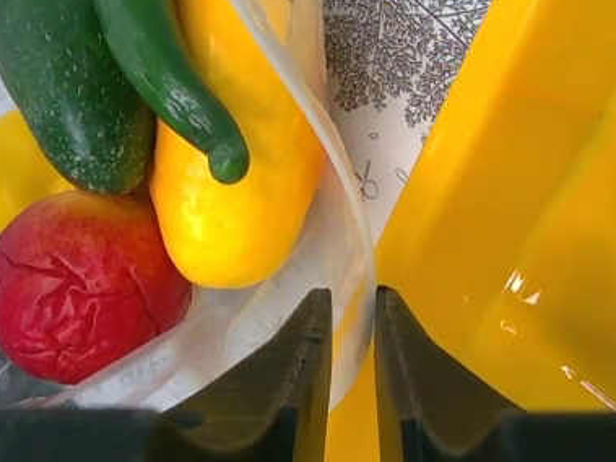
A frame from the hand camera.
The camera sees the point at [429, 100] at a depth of 21.4 centimetres.
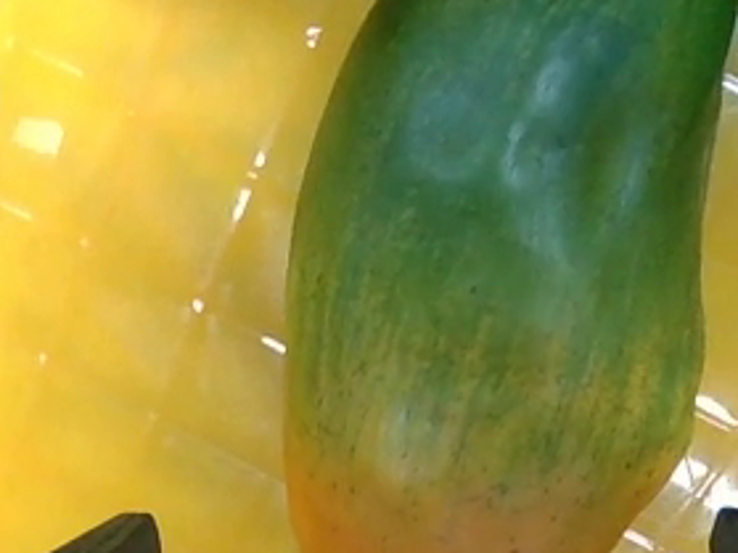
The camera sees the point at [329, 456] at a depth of 14.9 centimetres.
